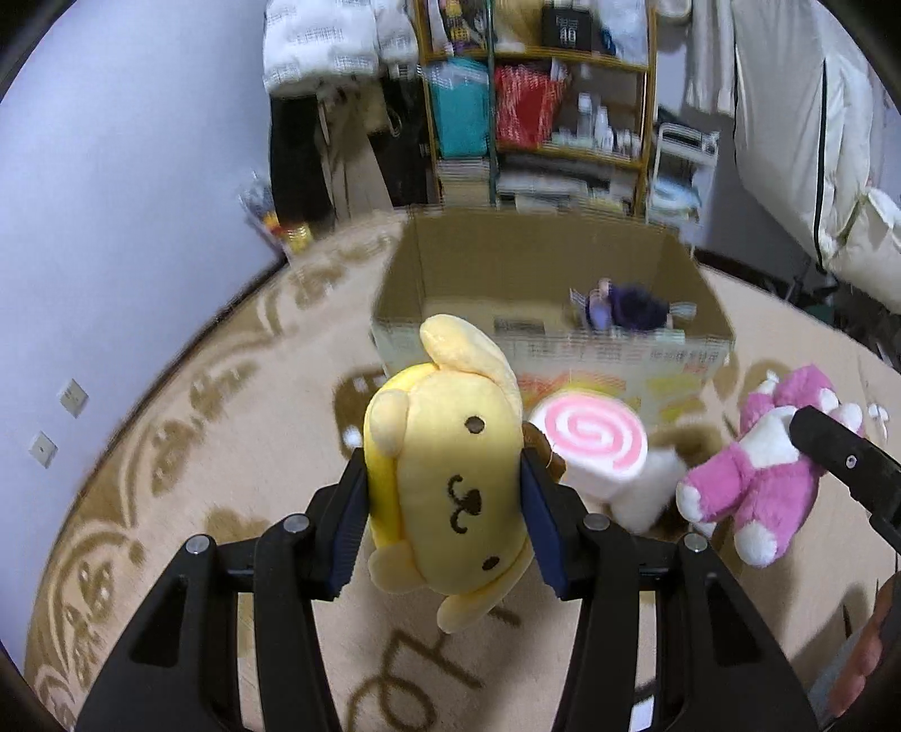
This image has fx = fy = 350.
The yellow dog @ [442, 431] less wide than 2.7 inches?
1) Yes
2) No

1)

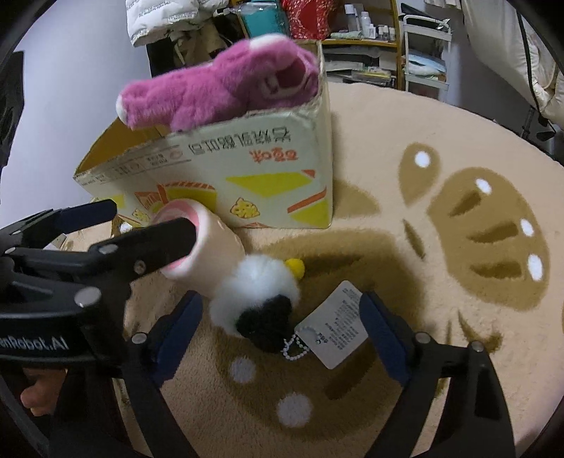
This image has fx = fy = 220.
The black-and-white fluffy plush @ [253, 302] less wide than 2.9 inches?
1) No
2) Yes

2)

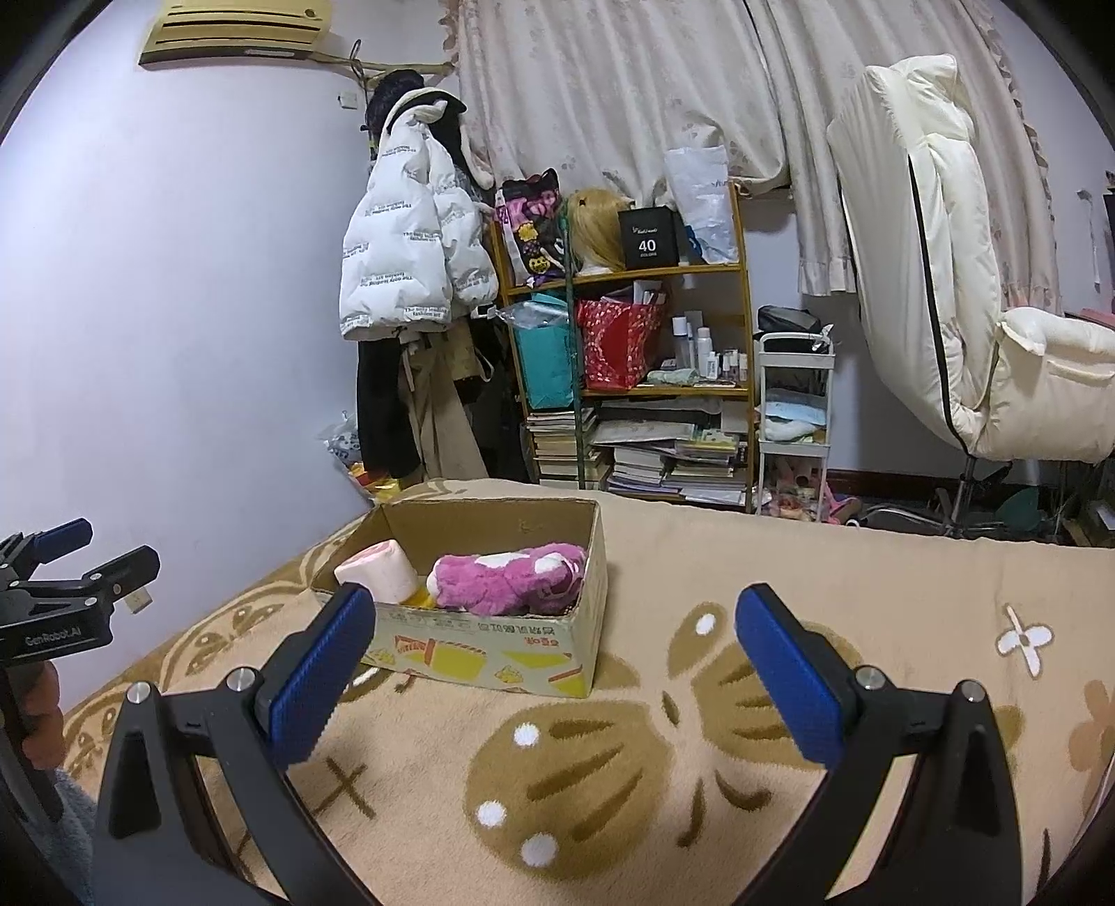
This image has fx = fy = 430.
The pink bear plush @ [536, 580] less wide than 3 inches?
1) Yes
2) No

1)

